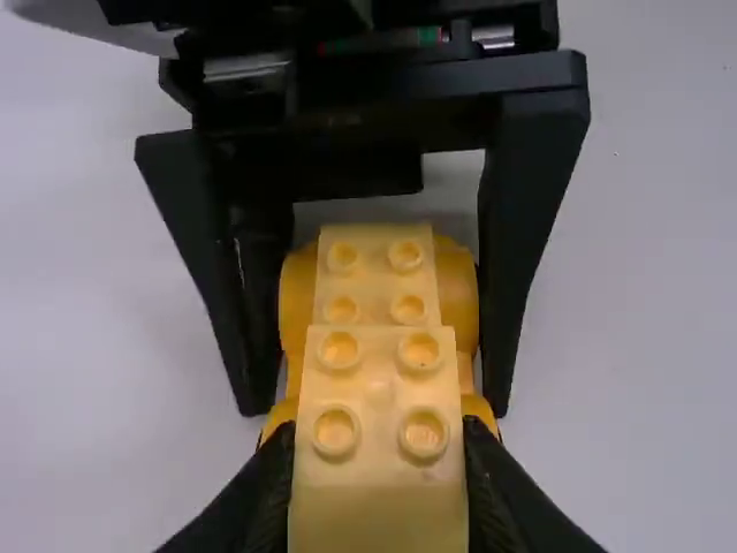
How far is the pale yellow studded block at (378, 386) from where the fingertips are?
around 1.4cm

